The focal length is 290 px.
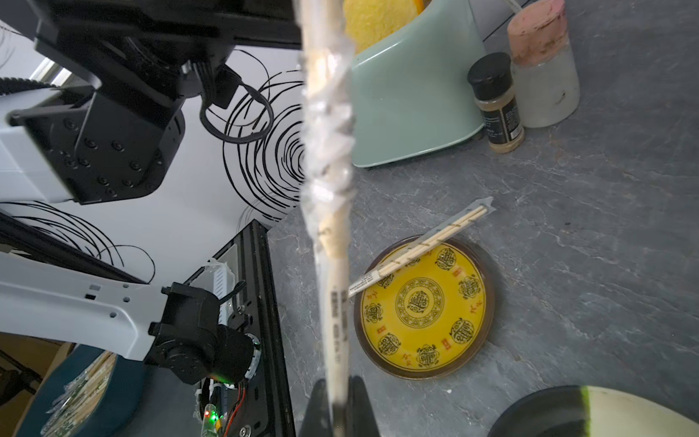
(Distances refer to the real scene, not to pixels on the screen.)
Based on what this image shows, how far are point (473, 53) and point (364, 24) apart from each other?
5.19 inches

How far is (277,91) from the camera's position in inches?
20.83

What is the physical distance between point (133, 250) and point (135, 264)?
3.5 cm

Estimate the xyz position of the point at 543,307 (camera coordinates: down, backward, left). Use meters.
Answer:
(0.072, -0.253, -0.168)

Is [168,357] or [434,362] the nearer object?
[434,362]

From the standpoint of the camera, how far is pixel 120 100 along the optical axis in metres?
0.15

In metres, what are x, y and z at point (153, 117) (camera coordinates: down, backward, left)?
(-0.054, -0.161, 0.114)

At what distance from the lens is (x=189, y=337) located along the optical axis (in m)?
0.30

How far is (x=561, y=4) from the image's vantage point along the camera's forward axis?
0.936 ft

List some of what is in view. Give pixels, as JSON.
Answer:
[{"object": "packaging", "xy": [328, 126]}]

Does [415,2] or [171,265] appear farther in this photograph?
[171,265]

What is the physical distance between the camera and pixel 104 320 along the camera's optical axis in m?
0.27

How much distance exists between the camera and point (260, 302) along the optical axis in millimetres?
462

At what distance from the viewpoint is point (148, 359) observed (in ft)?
0.96

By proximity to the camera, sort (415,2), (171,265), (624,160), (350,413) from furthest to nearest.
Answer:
1. (171,265)
2. (415,2)
3. (624,160)
4. (350,413)

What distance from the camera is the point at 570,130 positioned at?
13.21 inches

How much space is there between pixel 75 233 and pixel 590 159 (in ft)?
2.71

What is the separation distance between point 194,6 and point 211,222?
0.59 meters
